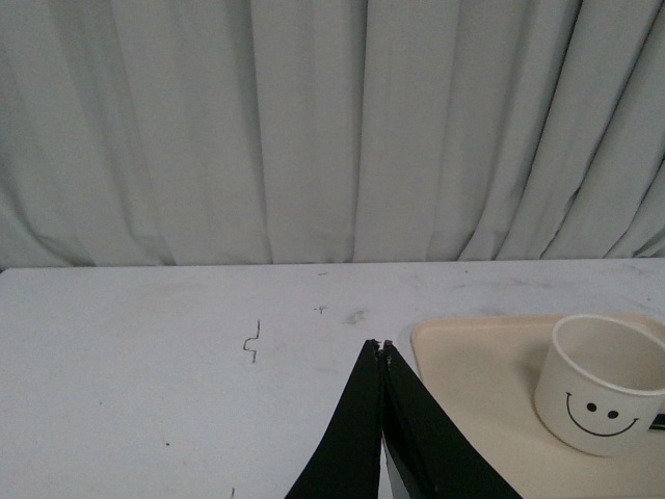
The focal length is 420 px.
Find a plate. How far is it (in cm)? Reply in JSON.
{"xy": [473, 364], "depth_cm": 44.3}
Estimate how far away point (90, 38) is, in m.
0.430
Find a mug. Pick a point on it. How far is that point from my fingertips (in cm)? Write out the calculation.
Where the fingertips would meet: pixel (368, 343), depth: about 10.2 cm
Mug: pixel (603, 386), depth: about 30.0 cm
Ahead = object depth - fingertip depth = 30.0 - 10.2 = 19.8 cm
Right of the fingertips: about 18.9 cm
Down from the fingertips: about 7.4 cm
Distance = sqrt(ahead^2 + right^2 + down^2) = sqrt(19.8^2 + 18.9^2 + 7.4^2) = 28.4 cm
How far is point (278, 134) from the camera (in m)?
0.482
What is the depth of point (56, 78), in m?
0.439
